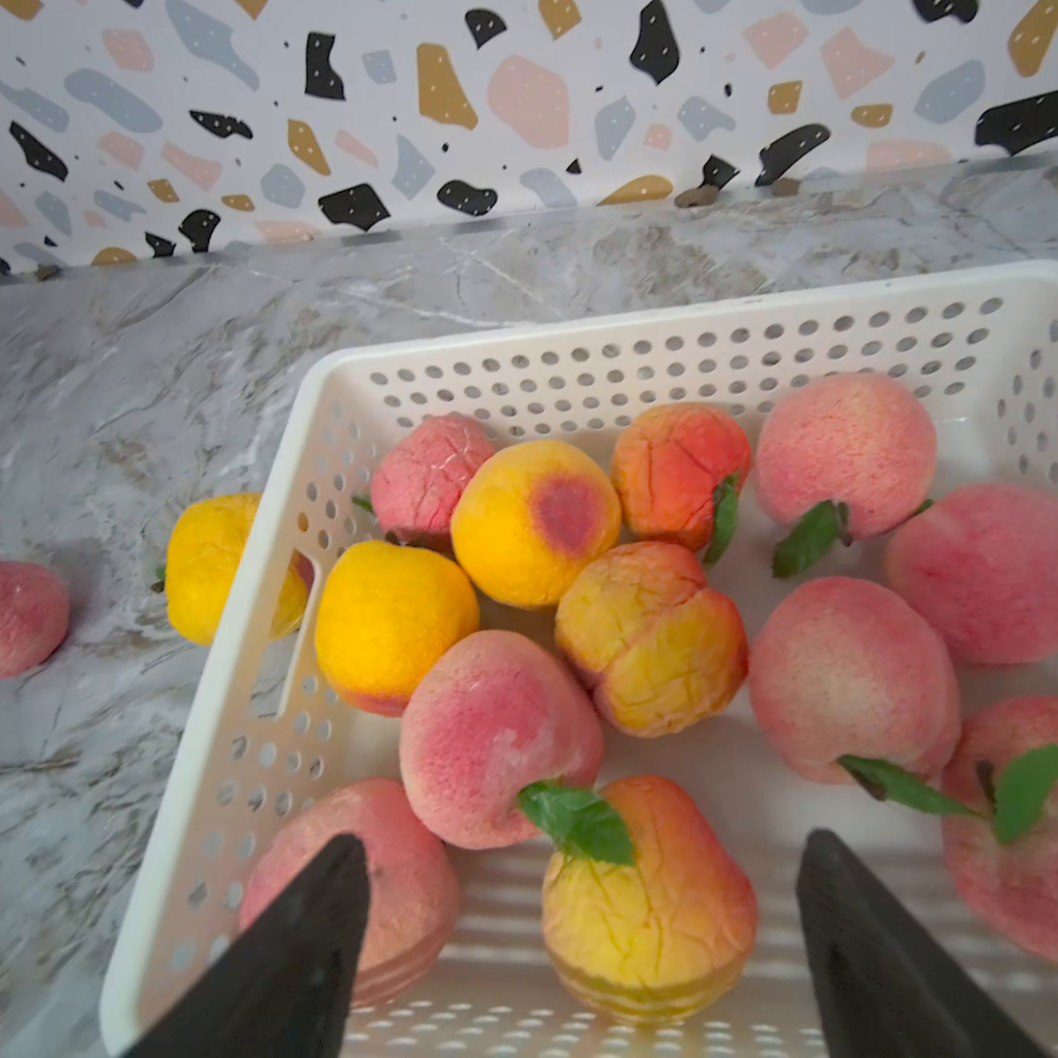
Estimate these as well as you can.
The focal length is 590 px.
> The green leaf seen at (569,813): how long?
36 mm.
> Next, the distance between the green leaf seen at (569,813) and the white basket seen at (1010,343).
258 mm.
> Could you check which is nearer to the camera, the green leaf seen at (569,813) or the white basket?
The green leaf.
